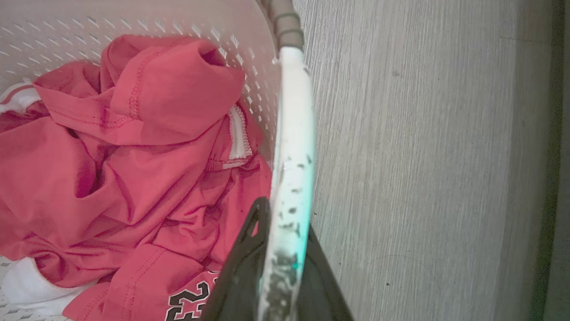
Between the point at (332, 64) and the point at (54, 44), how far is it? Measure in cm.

24.2 centimetres

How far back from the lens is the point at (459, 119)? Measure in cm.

25.2 centimetres

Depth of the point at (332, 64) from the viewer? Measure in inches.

10.4 inches

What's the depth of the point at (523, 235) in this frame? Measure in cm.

23.7 centimetres

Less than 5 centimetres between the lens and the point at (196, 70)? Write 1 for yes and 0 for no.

0

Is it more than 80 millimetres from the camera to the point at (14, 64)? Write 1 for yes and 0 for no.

1

